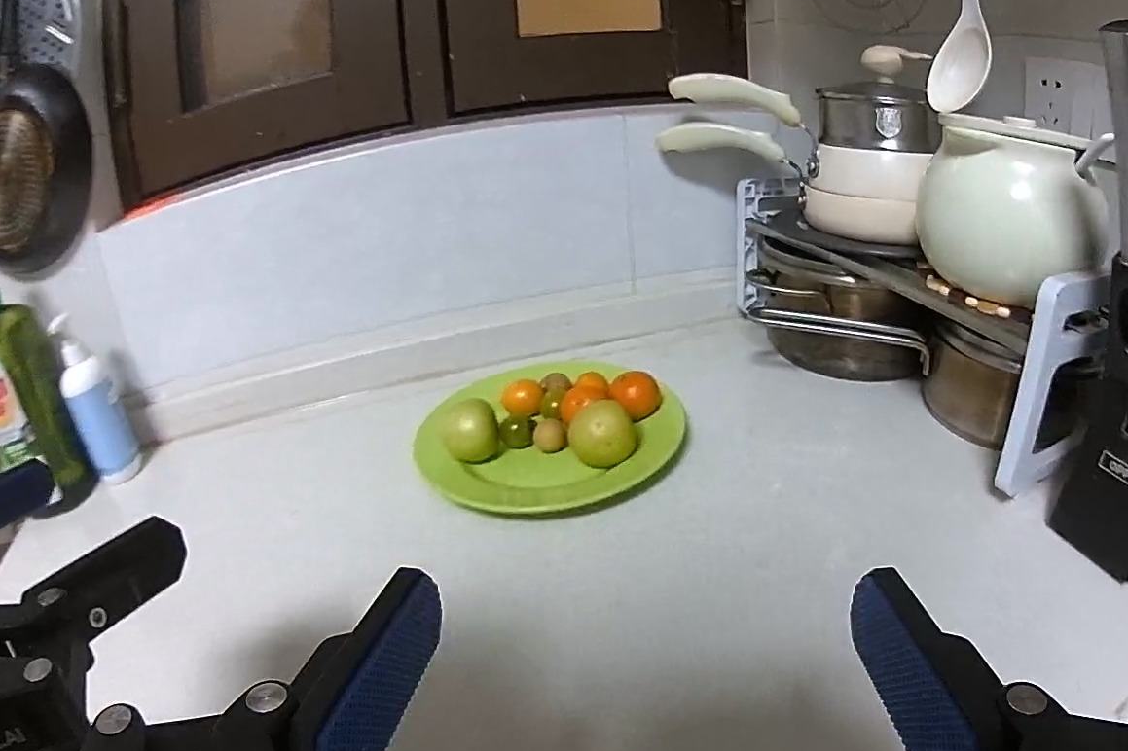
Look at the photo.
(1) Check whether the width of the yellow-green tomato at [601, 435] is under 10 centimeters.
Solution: yes
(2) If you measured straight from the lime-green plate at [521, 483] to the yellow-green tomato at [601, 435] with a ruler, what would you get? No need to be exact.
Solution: approx. 7 centimeters
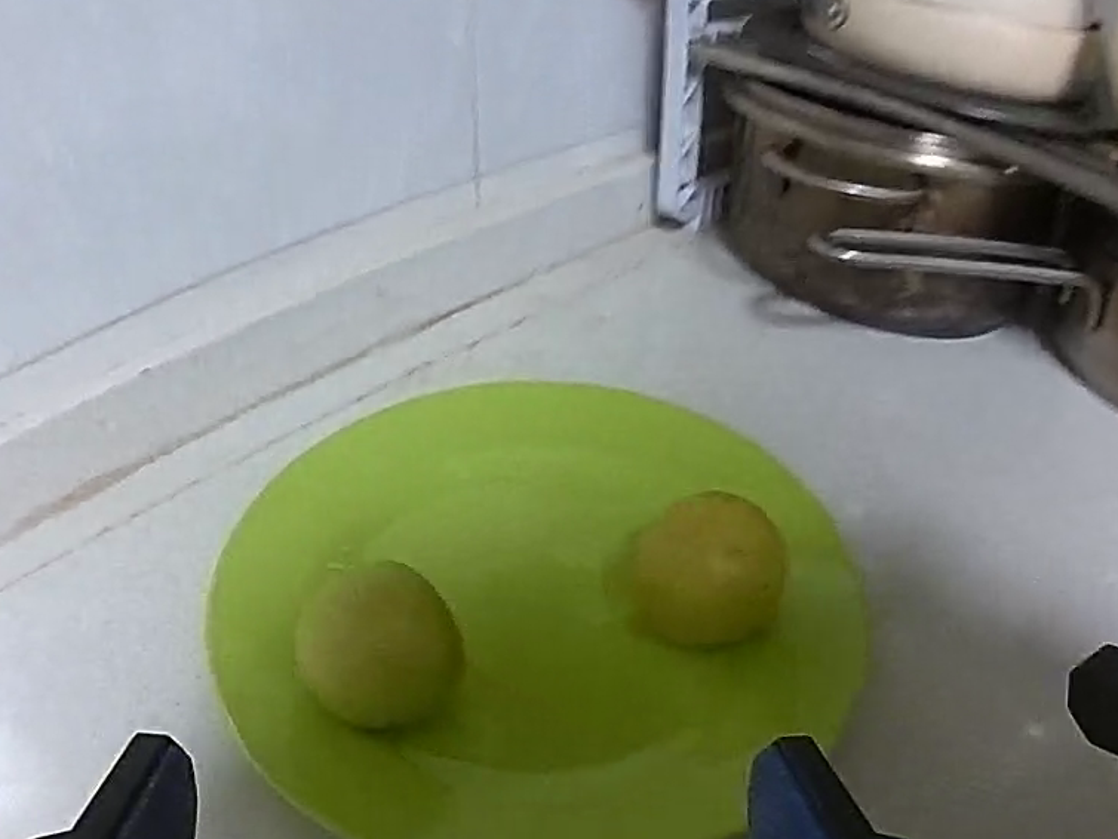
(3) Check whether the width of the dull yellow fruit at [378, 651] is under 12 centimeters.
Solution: yes
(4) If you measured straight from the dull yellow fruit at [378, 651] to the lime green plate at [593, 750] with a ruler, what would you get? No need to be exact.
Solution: approx. 7 centimeters
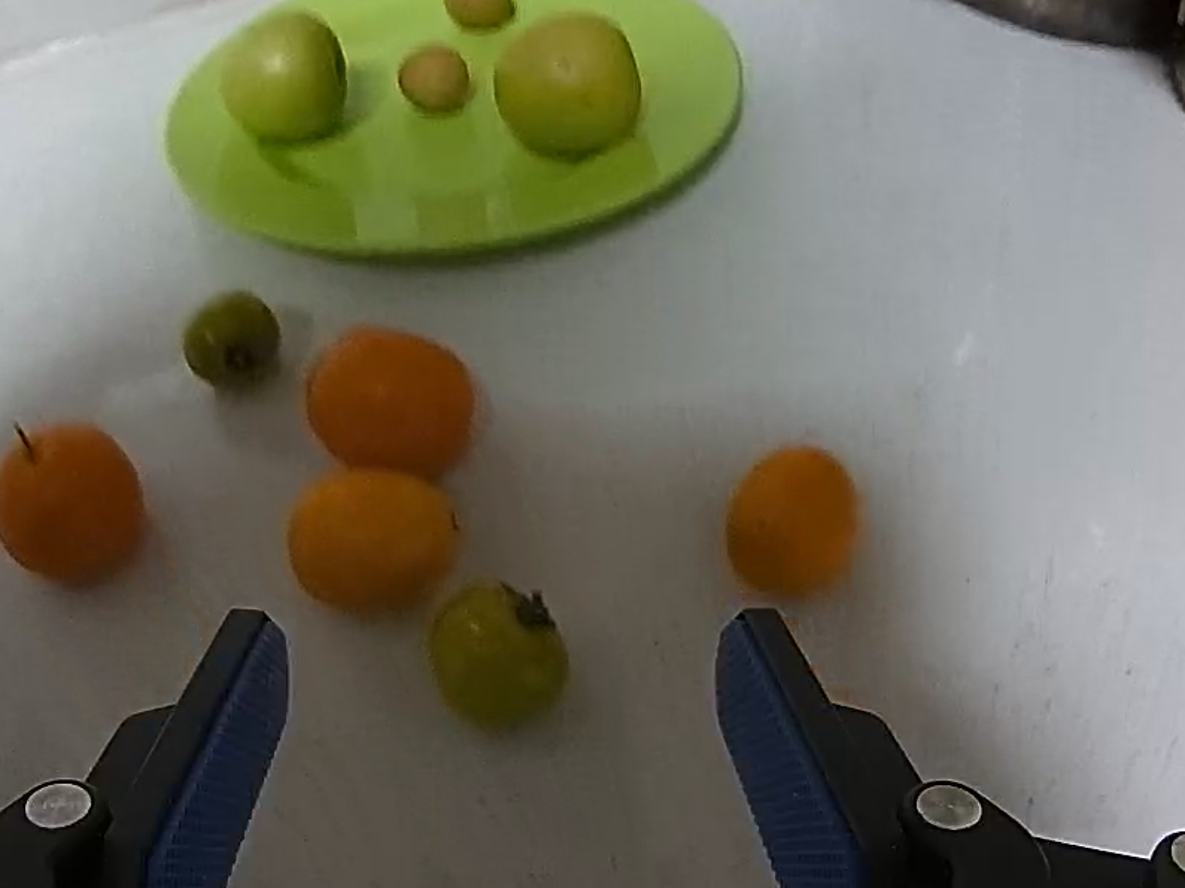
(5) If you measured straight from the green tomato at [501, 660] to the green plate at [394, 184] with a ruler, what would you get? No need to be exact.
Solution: approx. 19 centimeters
